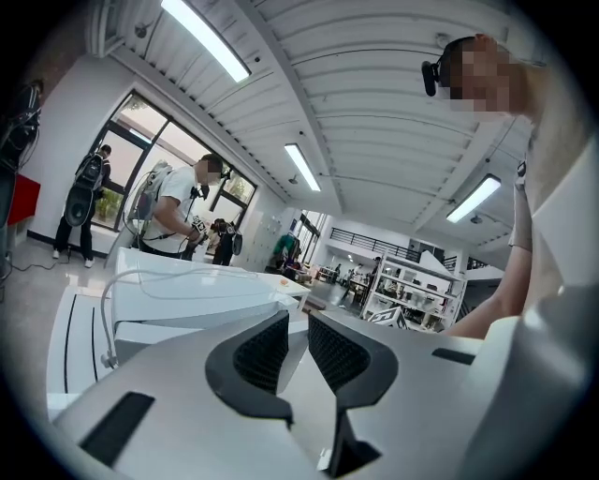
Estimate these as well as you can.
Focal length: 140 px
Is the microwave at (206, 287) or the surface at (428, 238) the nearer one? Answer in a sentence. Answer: It looks like the microwave at (206, 287) is nearer.
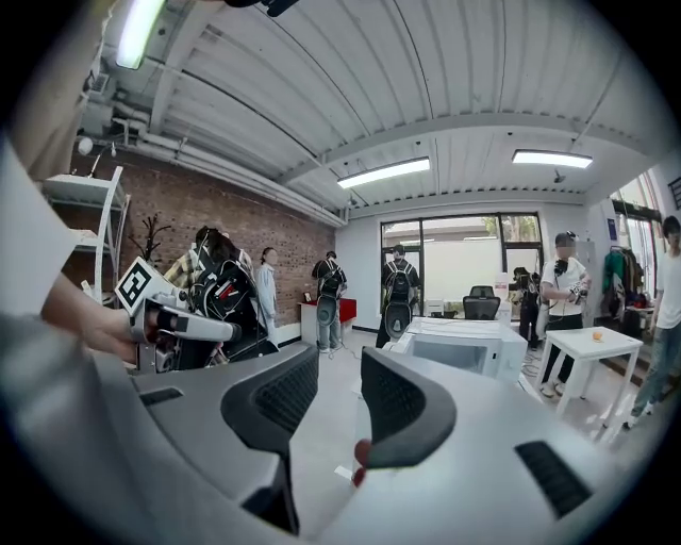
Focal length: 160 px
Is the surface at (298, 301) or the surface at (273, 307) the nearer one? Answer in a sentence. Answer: It looks like the surface at (273, 307) is nearer.
